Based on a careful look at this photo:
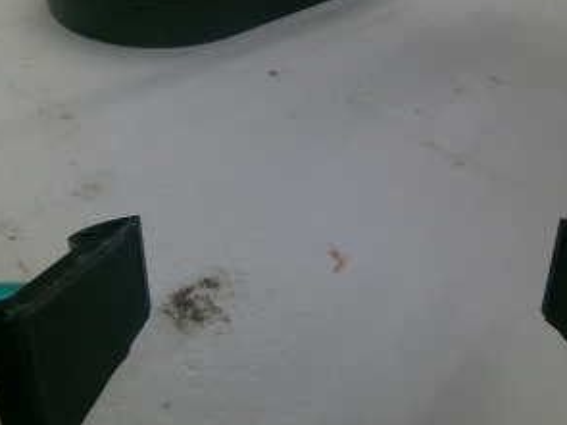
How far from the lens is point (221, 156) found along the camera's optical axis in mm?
202

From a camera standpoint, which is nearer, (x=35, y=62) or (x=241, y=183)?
(x=241, y=183)

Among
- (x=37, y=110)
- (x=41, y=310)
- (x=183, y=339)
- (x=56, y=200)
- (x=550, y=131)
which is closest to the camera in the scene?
(x=41, y=310)

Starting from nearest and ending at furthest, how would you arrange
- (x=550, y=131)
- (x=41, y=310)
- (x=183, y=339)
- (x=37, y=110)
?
(x=41, y=310), (x=183, y=339), (x=37, y=110), (x=550, y=131)

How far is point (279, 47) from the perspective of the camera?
0.916 ft

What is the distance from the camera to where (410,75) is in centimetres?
26.8

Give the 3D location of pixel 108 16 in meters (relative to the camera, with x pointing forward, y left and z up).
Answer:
(0.248, 0.102, 0.115)

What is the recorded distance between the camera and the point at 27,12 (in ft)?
0.94

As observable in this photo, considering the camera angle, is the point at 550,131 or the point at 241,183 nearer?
the point at 241,183

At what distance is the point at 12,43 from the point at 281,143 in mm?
182

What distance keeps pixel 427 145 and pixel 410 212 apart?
5.3 cm

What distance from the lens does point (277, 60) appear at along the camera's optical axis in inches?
10.52

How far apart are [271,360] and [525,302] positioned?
0.10m

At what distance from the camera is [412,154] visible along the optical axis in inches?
8.37

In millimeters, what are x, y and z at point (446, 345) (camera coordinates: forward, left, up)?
(144, -58, -47)

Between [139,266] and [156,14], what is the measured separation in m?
0.20

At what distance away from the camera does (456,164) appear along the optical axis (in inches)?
8.29

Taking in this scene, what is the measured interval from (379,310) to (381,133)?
0.354 ft

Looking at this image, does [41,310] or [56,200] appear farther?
[56,200]

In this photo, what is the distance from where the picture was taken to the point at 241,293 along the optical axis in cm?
15.3

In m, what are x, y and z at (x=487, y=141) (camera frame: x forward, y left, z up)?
(0.226, -0.113, 0.040)

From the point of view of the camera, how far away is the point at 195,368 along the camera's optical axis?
134mm

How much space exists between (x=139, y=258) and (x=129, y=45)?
8.31 inches
